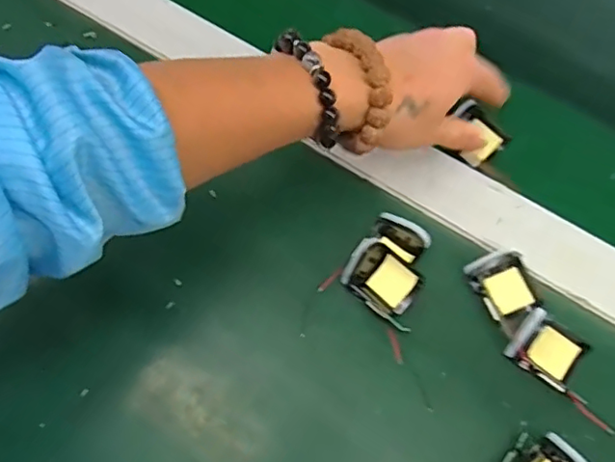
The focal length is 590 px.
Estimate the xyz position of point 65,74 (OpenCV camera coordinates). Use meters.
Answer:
(-0.103, -0.066, 0.248)

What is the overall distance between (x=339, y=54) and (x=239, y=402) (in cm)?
21.3

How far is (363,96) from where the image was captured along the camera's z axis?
1.087 ft

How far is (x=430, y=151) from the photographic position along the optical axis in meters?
0.424

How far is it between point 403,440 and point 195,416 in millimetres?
124

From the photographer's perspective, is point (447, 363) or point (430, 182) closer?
point (447, 363)

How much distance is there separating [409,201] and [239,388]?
170 mm

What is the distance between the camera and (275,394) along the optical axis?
355mm

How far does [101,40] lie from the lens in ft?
1.542

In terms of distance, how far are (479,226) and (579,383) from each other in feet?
0.382

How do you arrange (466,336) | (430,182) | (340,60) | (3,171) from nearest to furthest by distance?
1. (3,171)
2. (340,60)
3. (466,336)
4. (430,182)

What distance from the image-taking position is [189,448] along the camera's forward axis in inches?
13.64

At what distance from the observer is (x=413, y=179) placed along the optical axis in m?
0.415

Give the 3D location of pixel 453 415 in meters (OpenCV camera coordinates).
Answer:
(0.086, 0.109, 0.349)

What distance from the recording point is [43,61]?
0.242 metres

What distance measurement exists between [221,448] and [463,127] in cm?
25.4

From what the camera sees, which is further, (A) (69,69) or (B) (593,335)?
(B) (593,335)

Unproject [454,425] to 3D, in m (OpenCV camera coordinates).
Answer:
(0.086, 0.114, 0.347)

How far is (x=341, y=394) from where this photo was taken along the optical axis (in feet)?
1.162

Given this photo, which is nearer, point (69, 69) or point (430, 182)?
point (69, 69)

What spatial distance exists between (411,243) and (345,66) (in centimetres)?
12.5

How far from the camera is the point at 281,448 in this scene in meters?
0.347

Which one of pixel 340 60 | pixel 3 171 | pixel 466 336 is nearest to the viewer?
pixel 3 171
